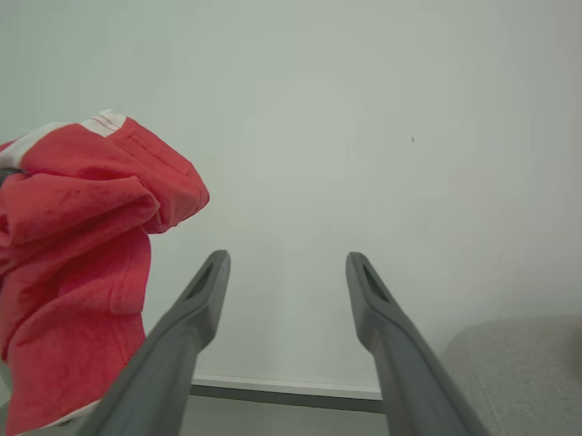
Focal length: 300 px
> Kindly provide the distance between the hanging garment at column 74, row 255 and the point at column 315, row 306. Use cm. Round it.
52 centimetres
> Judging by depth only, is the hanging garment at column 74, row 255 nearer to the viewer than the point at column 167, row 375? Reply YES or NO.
NO
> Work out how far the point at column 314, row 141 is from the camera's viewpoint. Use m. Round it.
0.55 metres
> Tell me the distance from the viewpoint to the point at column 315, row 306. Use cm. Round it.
63 centimetres
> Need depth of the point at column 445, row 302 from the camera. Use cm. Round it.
56 centimetres
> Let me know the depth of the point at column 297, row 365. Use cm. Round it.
68 centimetres
